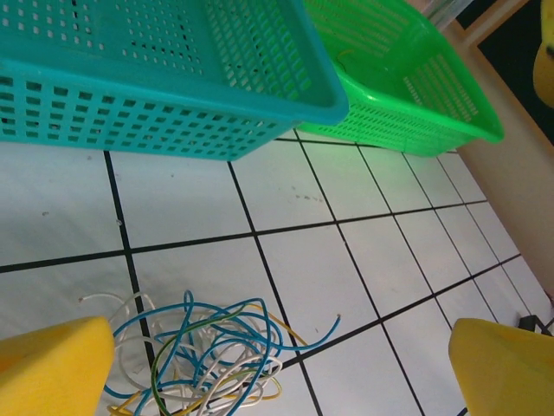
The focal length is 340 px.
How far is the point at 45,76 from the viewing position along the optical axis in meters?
0.132

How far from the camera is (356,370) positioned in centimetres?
26.8

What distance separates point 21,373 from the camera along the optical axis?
0.063 m

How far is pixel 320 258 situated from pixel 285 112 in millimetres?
151

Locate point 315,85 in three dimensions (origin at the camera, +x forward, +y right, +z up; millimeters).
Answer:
(257, 30, 94)

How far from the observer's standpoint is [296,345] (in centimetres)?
25.1

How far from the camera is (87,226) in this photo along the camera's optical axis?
212 mm

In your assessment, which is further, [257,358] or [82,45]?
[82,45]

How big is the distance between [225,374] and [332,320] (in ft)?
0.412

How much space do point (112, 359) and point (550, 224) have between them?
2.303 feet

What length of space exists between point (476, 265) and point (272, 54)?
0.379m

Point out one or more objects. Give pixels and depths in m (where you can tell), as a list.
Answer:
- cables [201, 354]
- white tiled desk [346, 260]: 0.323 m

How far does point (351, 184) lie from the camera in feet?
1.276

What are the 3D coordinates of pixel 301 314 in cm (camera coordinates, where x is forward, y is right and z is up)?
(26.7, 2.0, -8.1)

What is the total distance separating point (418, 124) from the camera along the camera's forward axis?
39.4 cm

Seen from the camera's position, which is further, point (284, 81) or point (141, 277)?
point (284, 81)

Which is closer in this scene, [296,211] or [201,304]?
[201,304]

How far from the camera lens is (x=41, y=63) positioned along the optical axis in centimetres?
12.9
